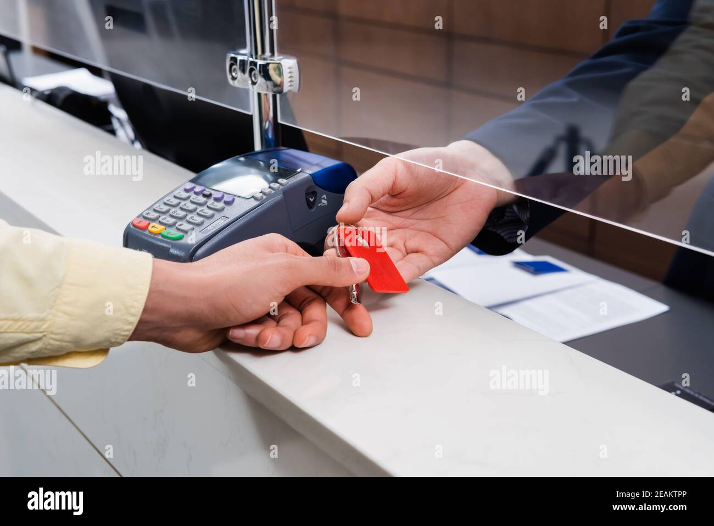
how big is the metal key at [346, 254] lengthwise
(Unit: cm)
Roughly 6.4 cm at its longest.
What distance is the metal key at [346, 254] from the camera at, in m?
The depth is 0.851 m.
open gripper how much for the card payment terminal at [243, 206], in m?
About 0.068 m.
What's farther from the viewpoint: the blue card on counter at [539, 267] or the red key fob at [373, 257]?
That's the blue card on counter.
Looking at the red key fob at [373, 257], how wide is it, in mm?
26 mm
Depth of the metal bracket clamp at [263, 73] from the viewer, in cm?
97.9 cm.
